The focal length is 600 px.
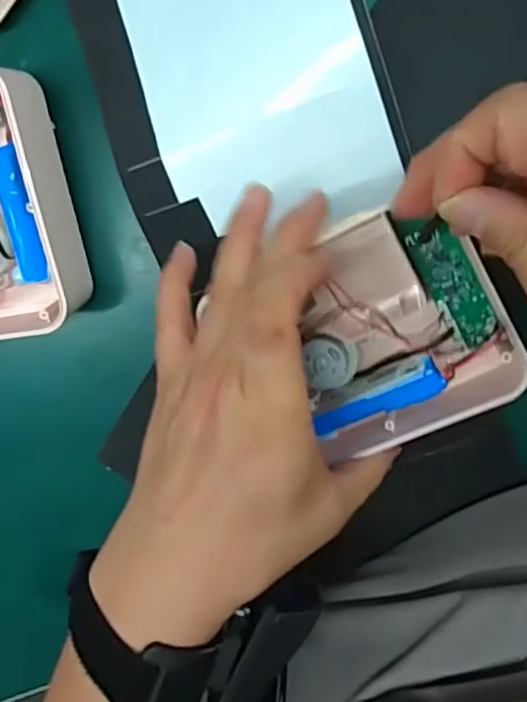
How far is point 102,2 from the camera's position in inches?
11.12

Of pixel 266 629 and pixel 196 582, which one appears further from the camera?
pixel 266 629

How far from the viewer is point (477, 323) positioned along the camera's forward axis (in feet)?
0.91

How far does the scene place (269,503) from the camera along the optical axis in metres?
0.23

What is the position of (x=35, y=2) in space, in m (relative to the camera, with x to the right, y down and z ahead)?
(-0.119, -0.181, 0.291)

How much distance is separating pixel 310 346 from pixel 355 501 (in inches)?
2.73

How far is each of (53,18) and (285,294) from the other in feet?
0.67

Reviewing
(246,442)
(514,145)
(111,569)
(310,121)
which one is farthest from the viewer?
(310,121)

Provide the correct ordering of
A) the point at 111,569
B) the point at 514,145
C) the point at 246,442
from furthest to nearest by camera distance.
the point at 111,569 → the point at 246,442 → the point at 514,145

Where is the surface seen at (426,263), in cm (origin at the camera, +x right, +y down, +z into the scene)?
(7.6, -4.2, 27.7)

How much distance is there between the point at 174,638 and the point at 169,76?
247 millimetres

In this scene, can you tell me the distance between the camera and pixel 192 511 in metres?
0.24

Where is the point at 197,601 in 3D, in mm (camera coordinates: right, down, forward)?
(-24, 91, 239)

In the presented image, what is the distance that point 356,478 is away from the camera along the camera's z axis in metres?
0.27

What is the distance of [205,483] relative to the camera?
23.5 centimetres

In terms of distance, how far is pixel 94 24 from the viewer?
0.938 ft

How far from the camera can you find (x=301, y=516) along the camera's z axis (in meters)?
0.24

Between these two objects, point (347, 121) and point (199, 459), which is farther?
point (347, 121)

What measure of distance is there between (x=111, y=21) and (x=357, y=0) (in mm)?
125

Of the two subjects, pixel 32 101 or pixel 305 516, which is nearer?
pixel 305 516

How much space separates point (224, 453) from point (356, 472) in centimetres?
7.1

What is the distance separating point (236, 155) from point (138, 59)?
0.07 metres

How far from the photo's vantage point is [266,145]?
28.7 cm
